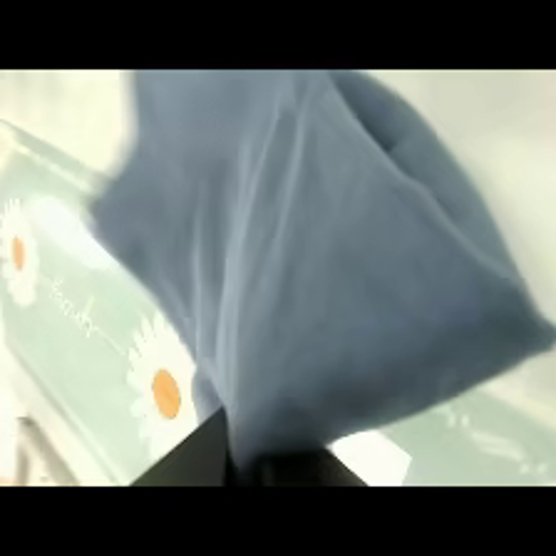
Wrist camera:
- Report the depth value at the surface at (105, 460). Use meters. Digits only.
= 0.563
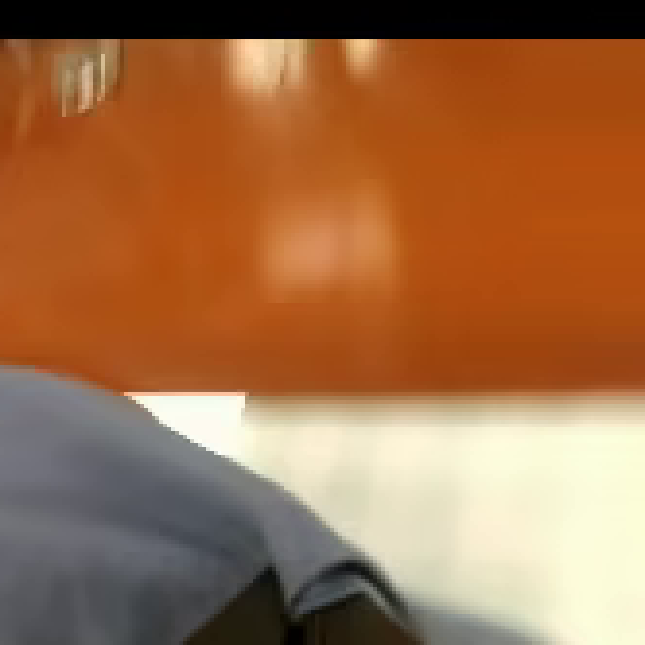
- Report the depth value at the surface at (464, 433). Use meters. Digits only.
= 0.727
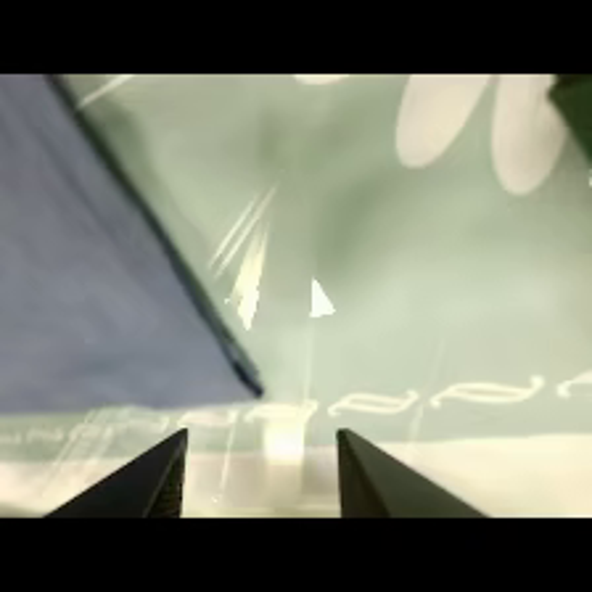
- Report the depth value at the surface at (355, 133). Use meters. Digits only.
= 0.147
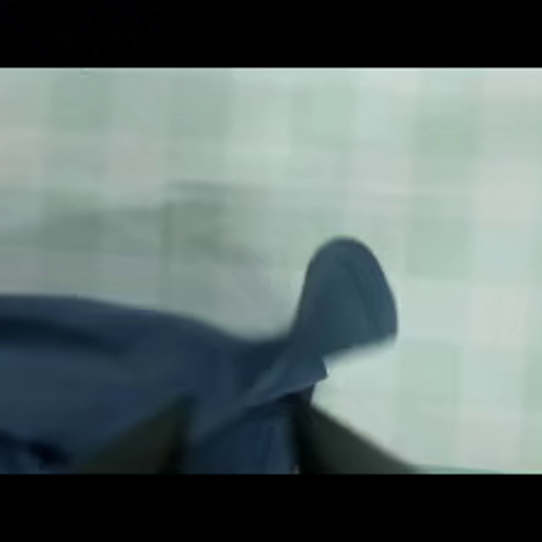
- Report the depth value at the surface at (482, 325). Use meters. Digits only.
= 0.369
